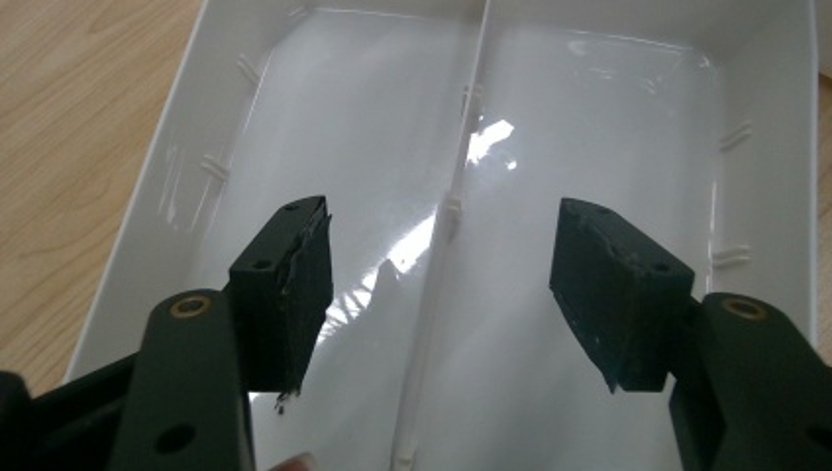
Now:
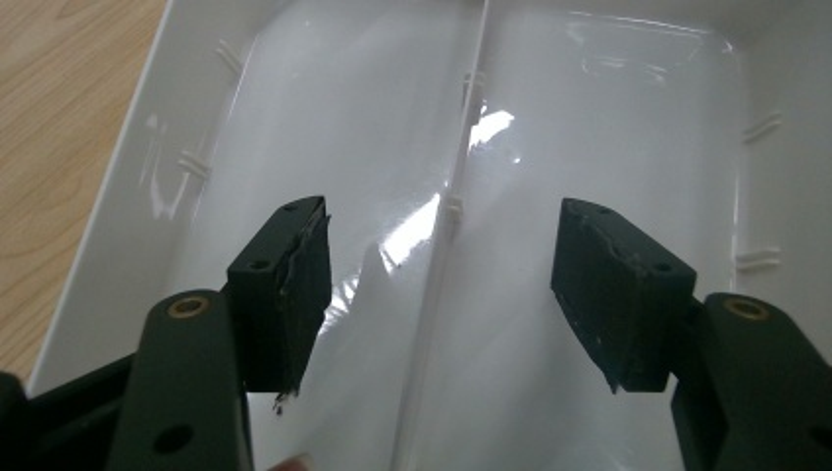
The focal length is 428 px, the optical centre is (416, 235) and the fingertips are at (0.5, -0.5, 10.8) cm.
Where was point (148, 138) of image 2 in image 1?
[174, 145]
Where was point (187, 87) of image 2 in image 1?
[210, 97]
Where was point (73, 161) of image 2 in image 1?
[102, 164]
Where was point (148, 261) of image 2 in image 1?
[172, 259]
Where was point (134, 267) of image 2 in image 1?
[160, 264]
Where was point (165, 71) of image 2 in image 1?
[192, 83]
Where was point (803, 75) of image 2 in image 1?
[770, 89]
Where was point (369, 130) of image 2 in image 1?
[375, 137]
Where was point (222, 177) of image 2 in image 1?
[240, 179]
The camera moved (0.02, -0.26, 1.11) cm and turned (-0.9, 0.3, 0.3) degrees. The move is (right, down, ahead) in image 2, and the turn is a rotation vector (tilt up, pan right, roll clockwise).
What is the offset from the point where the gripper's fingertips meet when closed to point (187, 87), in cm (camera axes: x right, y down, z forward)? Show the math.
Match in image 1: (210, 97)
Lens distortion: small
Corrected for the turn = (210, 97) rotated by (0.9, -0.3, -0.3) degrees = (205, 90)
Parallax in x = 205 - 187 = 18 px
Pixels from centre = 205 - 416 = -211 px
Depth = (focal length * move right - pixels from centre * move ahead) / parallax = (428 * 0.02 - (-211) * 1.11) / 18 = (8.56 - (-234.21)) / 18 = 242.77 / 18 = 13.5 cm
Right of the camera = (x - centre x) * depth / focal length = (187 - 416) * 13.5 / 428 = -7.2 cm
Down from the camera = (y - centre y) * depth / focal length = (87 - 235) * 13.5 / 428 = -4.7 cm
Offset = (right, down, depth) - fingertips = (-7.2, -4.7, 13.5) - (0.5, -0.5, 10.8) = (-7.7, -4.2, 2.7) cm
Between the fingers? no
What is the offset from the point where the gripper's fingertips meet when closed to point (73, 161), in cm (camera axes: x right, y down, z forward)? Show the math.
Match in image 1: (102, 164)
Lens distortion: small
Corrected for the turn = (102, 164) rotated by (0.9, -0.3, -0.3) degrees = (97, 158)
Parallax in x = 97 - 73 = 24 px
Pixels from centre = 97 - 416 = -319 px
Depth = (focal length * move right - pixels from centre * move ahead) / parallax = (428 * 0.02 - (-319) * 1.11) / 24 = (8.56 - (-354.09)) / 24 = 362.65 / 24 = 15.1 cm
Right of the camera ~ -12.3 cm
Down from the camera ~ -2.6 cm
Offset = (right, down, depth) - fingertips = (-12.3, -2.6, 15.1) - (0.5, -0.5, 10.8) = (-12.8, -2.1, 4.3) cm
Between the fingers? no
